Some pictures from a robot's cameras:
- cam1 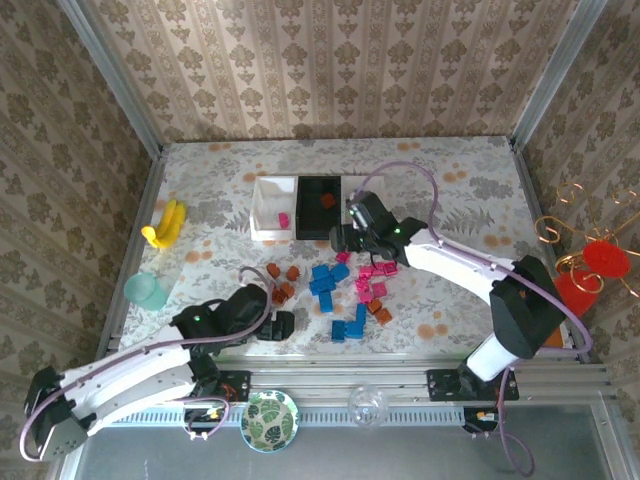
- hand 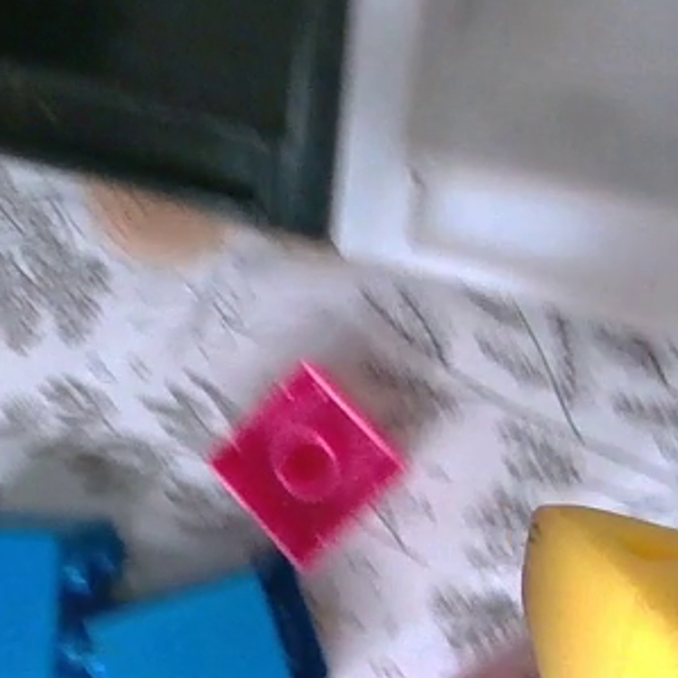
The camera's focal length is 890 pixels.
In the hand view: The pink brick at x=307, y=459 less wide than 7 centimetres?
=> yes
